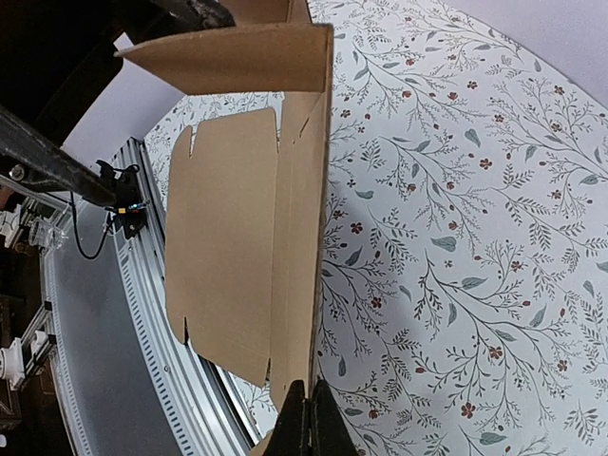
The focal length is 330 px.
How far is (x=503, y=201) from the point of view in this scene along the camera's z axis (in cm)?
36.2

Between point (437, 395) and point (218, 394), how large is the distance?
0.319 metres

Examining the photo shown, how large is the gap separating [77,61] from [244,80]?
7.5 cm

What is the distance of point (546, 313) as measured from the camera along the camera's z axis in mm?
300

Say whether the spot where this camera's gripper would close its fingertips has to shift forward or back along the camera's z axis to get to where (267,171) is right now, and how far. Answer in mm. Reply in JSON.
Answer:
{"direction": "forward", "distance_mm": 265}

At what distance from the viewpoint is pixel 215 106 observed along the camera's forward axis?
65.7 centimetres

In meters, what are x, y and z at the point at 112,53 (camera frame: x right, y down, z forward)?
(-0.084, -0.075, 0.110)

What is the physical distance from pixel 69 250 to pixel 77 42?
90.2 cm

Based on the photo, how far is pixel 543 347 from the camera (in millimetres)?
290

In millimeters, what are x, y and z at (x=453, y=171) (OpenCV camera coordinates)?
(200, -74, 403)

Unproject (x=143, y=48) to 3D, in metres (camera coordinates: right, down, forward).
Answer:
(-0.047, -0.052, 0.077)

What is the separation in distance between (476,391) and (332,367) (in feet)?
0.601

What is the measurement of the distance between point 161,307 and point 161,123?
0.460 meters

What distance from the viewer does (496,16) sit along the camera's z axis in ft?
1.346

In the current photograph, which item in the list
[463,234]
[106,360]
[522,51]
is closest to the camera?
[463,234]

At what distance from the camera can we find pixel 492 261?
348mm

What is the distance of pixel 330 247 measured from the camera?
0.445 m

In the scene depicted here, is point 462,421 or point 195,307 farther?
point 195,307

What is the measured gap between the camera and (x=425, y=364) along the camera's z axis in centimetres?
34.5

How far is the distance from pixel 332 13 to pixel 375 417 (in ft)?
2.474

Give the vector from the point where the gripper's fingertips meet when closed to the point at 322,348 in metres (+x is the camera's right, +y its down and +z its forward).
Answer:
(0.021, 0.106, 0.310)

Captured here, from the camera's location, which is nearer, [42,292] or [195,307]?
[195,307]

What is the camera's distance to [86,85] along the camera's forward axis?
0.354 ft

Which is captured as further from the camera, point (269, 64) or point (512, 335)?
point (512, 335)

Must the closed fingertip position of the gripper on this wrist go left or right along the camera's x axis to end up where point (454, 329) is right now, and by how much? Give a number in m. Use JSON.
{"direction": "right", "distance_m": 0.176}

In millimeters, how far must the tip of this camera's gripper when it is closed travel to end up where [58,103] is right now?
146

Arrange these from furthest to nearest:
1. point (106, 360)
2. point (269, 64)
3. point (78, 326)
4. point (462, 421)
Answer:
1. point (78, 326)
2. point (106, 360)
3. point (462, 421)
4. point (269, 64)
